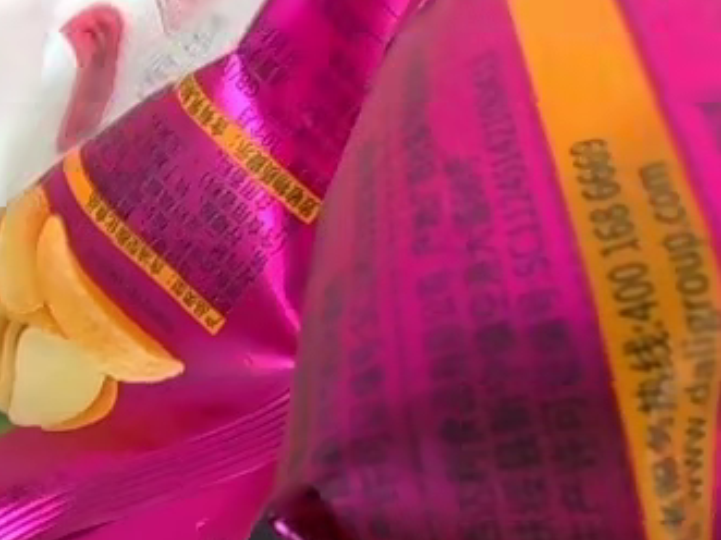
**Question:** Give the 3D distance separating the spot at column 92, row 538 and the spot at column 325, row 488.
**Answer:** around 5.8 cm

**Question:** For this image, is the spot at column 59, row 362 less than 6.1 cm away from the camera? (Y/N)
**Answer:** N

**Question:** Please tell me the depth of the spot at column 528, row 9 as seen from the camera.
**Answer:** around 6.9 cm

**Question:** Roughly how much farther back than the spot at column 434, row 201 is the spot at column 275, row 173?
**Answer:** around 4.7 cm

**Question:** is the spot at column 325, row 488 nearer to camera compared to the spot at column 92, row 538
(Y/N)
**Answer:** Y

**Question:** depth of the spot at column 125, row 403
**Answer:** around 11.3 cm

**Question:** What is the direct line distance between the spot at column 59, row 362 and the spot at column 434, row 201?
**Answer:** around 7.5 cm

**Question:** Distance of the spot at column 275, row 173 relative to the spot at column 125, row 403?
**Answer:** around 3.7 cm

